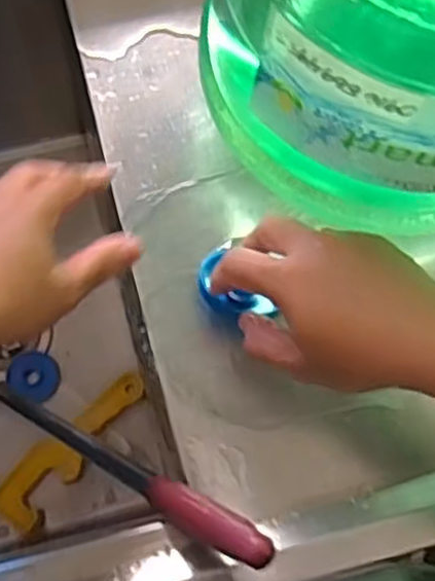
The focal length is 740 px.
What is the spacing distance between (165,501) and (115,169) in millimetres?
219

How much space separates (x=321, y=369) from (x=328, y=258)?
0.189 feet

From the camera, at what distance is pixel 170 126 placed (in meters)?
0.520

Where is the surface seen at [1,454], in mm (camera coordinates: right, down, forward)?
(-243, 182, 841)

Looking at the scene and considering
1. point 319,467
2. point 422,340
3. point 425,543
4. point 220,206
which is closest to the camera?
point 422,340

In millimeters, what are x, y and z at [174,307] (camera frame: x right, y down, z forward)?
(-29, 11, 487)

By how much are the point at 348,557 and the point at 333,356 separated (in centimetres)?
15.0

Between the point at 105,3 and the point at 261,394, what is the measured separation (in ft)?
1.037

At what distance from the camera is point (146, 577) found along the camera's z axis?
2.030ft

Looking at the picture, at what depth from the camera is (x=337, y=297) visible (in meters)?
0.383

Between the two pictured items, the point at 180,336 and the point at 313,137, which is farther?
the point at 180,336

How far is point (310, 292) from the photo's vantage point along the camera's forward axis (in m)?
0.388

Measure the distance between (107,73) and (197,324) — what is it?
19.5 centimetres

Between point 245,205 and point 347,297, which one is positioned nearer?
point 347,297

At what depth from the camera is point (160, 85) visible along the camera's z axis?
526 millimetres

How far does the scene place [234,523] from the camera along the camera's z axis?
1.299 feet

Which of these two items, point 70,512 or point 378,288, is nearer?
point 378,288

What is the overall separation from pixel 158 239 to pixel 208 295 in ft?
0.214

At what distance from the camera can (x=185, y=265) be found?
497 millimetres

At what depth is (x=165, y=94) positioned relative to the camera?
1.722ft

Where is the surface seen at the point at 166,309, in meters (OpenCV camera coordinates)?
(-0.034, 0.011, 0.485)

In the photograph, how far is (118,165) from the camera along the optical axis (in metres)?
0.506

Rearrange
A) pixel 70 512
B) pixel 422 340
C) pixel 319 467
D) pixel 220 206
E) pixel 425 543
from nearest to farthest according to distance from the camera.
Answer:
1. pixel 422 340
2. pixel 425 543
3. pixel 220 206
4. pixel 319 467
5. pixel 70 512
